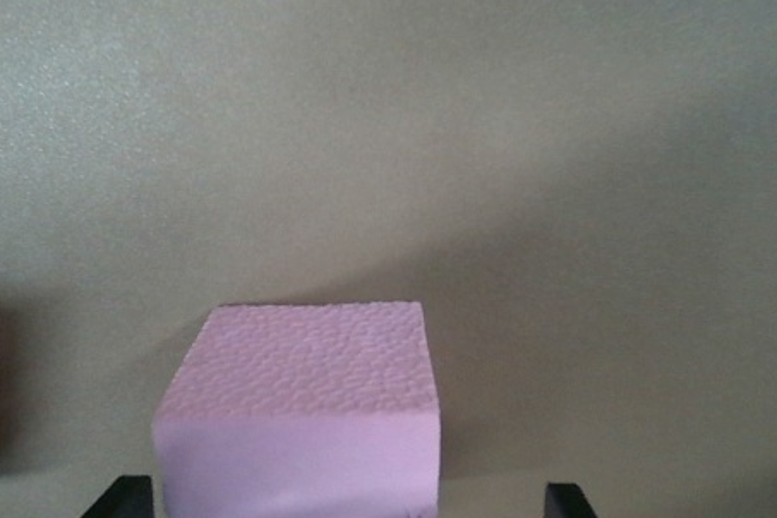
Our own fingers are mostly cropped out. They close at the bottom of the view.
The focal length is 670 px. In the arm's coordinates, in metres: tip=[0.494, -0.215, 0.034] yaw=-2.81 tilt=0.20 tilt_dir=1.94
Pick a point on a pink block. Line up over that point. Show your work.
Pink block: at (299, 477)
Where the gripper would land: (349, 515)
Offset right in the image ≈ -0.009 m
Offset up in the image ≈ 0.024 m
Image right, in the arm's axes = (cos(yaw), sin(yaw)) = (cos(-2.81), sin(-2.81)) = (-0.946, -0.326)
Image up, in the arm's axes = (-sin(yaw), cos(yaw)) = (0.326, -0.946)
Move = offset right × image right + offset up × image up = -0.009 × (-0.946, -0.326) + 0.024 × (0.326, -0.946) = (0.016, -0.020) m
Target = tip + move = (0.494, -0.215) + (0.016, -0.020) = (0.510, -0.235) m
Length of the move = √(0.016² + (-0.020)²) = 0.026 m
Lined up before the move (within 0.02 m)? 0.026 ≥ 0.02, so no
